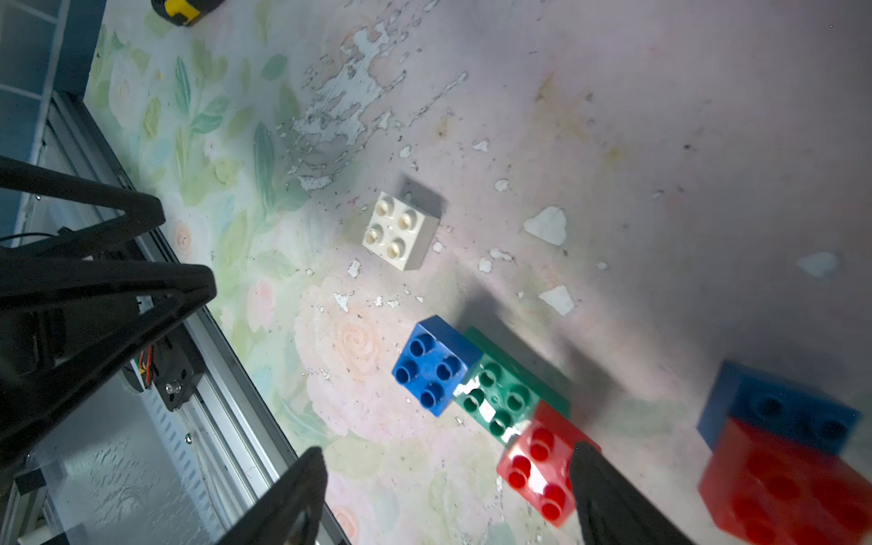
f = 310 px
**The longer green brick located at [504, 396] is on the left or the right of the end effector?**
right

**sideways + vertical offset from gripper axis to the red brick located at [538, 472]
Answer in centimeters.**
right by 4 cm, down by 4 cm

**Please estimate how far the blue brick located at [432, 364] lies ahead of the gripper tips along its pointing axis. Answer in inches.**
approximately 2 in

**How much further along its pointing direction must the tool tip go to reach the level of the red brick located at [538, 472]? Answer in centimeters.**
approximately 2 cm

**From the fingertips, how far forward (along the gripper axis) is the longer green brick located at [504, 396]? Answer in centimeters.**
approximately 5 cm

